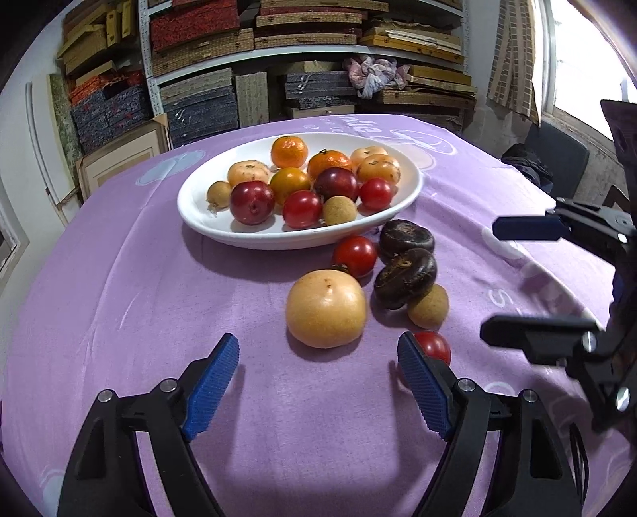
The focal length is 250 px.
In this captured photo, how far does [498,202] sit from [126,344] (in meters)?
0.433

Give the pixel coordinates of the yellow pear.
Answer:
[325,308]

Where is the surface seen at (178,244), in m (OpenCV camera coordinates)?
(-0.142, -0.026, 0.216)

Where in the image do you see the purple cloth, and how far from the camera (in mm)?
(159, 302), 167 mm

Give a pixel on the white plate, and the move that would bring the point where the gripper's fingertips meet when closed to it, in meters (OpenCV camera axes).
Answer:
(198, 207), offset (-0.124, -0.099, 0.095)

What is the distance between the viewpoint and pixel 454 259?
7.27 inches

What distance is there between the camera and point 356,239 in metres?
0.163

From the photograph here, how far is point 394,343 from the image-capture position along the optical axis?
0.139 m

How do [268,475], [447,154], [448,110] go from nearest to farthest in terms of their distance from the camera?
[268,475]
[447,154]
[448,110]

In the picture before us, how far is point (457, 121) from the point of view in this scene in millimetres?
1214

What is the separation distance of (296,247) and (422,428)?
140 millimetres

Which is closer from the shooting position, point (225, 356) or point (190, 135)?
point (225, 356)

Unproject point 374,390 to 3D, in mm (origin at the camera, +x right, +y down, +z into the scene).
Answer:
(30, 66, 120)

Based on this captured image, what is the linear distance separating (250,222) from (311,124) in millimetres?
458

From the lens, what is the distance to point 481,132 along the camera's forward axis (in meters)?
1.211

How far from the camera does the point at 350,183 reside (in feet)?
0.643

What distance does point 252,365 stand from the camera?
0.133m

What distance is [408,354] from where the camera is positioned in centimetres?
10.2

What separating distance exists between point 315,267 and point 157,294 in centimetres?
13.6

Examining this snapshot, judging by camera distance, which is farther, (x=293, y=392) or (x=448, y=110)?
(x=448, y=110)
